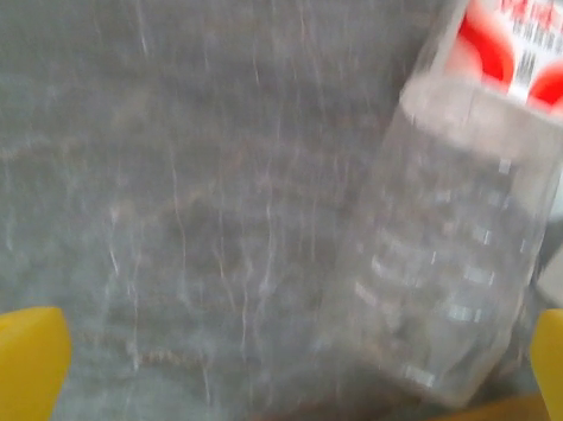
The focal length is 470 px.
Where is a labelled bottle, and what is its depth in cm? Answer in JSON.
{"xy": [427, 286], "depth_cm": 15.5}
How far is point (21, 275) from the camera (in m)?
0.182
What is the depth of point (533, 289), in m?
0.219
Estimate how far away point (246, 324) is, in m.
0.195
